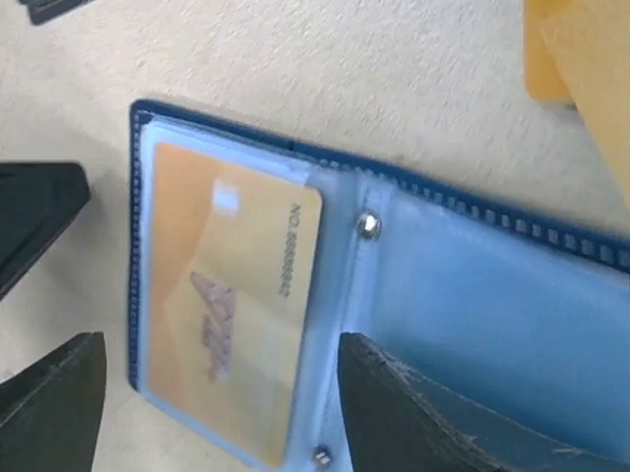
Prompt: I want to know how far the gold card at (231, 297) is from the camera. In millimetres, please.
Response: 172mm

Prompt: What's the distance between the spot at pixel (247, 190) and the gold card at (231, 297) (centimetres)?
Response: 3.1cm

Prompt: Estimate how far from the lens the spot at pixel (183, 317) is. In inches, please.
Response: 7.3in

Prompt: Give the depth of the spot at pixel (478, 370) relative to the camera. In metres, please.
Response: 0.139m

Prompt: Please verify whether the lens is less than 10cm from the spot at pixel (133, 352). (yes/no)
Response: No

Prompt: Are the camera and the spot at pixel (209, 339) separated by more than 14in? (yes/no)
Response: No

